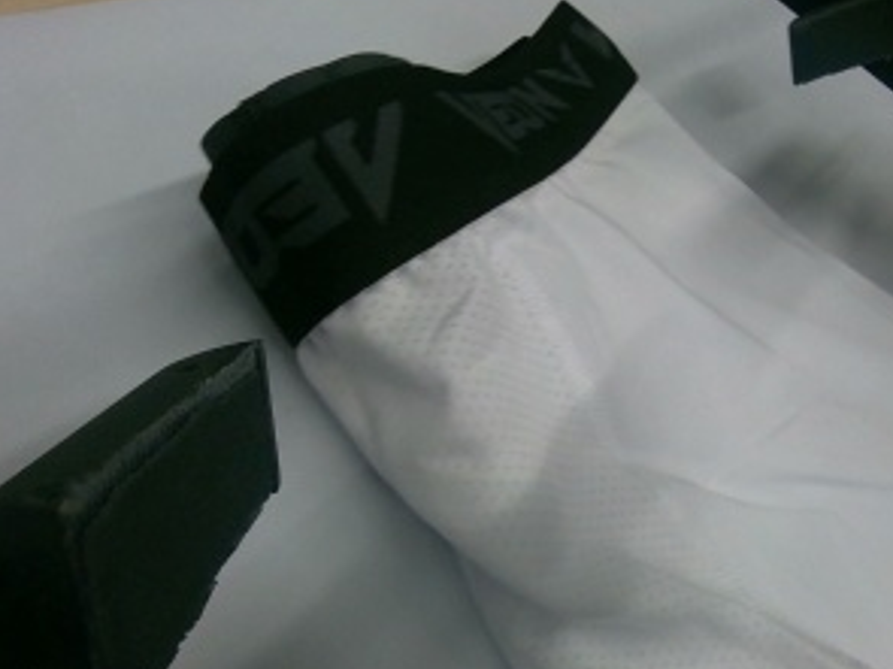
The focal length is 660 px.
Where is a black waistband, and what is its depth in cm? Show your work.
Position in the image: (373, 152)
Edges: (360, 55), (469, 219)
Apparent size = sqrt((469 - 360)^2 + (219 - 55)^2) = 197 px
True size: about 3.9 cm
Distance from the camera = focal length * true size / apparent size = 660 * 3.9 / 197 = 13.1 cm
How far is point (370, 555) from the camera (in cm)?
12.5
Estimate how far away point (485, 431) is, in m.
0.120
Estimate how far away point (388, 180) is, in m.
0.124
